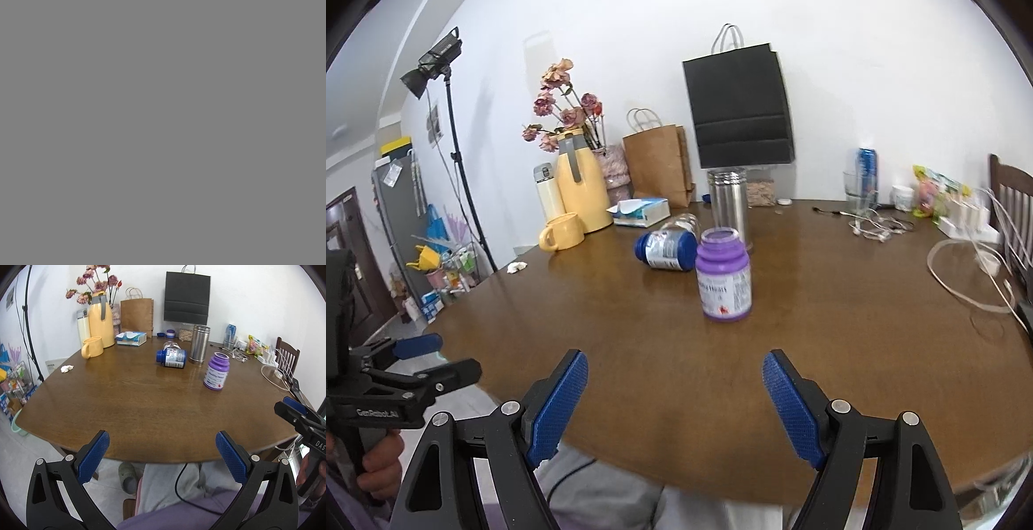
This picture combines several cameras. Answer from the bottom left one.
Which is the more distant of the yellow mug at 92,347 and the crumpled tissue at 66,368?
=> the yellow mug
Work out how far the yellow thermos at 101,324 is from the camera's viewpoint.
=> 48.0 cm
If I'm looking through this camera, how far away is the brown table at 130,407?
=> 27.2 cm
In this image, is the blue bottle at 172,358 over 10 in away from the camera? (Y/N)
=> Y
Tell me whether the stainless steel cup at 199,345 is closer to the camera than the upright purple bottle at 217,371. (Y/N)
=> N
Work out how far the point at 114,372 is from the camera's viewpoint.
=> 38.0 cm
